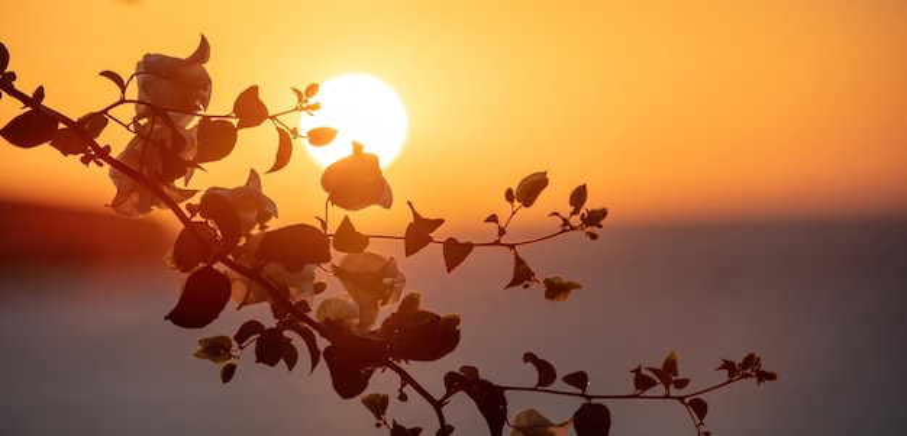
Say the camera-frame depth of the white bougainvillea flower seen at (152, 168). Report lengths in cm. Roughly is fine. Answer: 57 centimeters
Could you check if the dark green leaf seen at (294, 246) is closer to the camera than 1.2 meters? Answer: yes
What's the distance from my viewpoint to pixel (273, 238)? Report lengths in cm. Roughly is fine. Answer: 54 centimeters
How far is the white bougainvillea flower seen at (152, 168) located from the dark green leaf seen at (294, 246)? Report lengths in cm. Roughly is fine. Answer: 8 centimeters
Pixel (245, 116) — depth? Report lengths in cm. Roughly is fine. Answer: 57 centimeters
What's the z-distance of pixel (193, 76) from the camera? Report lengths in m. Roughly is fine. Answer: 0.56 meters
